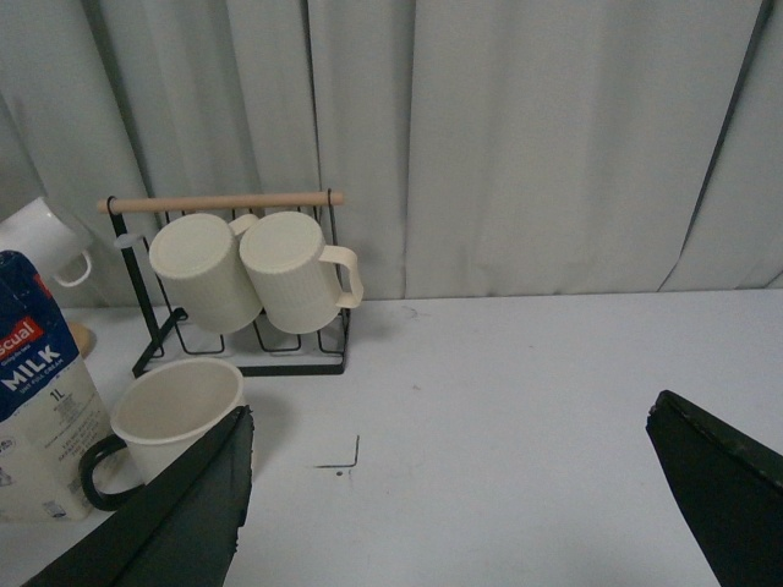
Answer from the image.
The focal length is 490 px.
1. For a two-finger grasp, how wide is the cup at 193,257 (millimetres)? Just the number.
70
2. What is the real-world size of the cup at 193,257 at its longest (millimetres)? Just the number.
118
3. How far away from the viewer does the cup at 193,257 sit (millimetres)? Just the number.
426
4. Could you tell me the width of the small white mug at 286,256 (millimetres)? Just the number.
86
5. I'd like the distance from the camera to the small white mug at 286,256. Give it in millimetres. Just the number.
426
